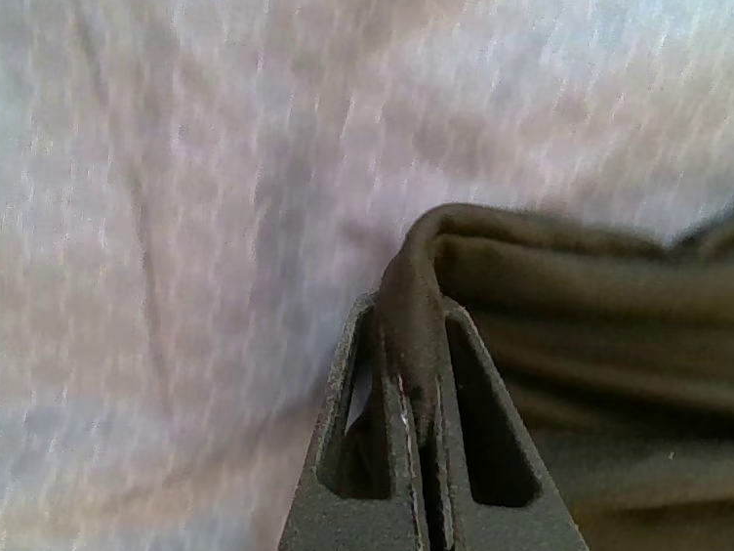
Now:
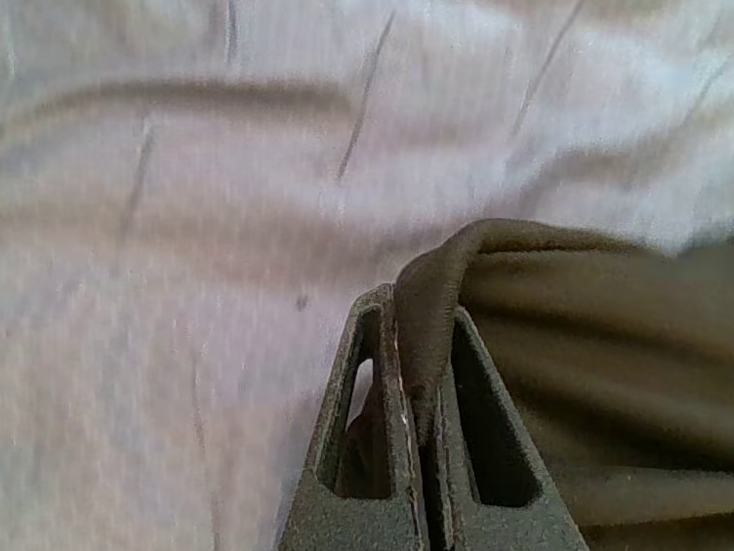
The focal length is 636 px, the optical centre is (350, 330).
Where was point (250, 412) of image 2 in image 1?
[155, 25]
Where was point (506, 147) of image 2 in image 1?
out of view
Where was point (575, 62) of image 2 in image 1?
out of view
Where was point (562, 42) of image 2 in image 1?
out of view
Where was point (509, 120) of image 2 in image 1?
out of view
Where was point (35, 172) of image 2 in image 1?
out of view
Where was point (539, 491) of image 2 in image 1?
on the gripper
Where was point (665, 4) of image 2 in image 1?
out of view
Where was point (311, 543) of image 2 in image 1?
on the gripper
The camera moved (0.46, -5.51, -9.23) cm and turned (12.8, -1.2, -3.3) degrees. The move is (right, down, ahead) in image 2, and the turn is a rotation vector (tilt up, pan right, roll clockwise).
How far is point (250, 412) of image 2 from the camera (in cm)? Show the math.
Match in image 1: (155, 25)
Lens distortion: small
Corrected for the turn = (155, 25) rotated by (-12.8, 1.2, 3.3) degrees = (196, 177)
Shift in y = 177 − 412 = -235 px
Pixels from centre = 177 − 330 = -153 px
Depth = (focal length × move down − pixels from centre × move ahead) / shift = (636 × (-5.51) − (-153) × (-9.23)) / (-235) = (-3504.36 − 1412.19) / (-235) = -4916.55 / (-235) = 20.9 cm
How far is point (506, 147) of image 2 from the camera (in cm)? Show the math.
Match in image 1: out of view, so can't triangulate
Depth by eye ≈ 24.1 cm
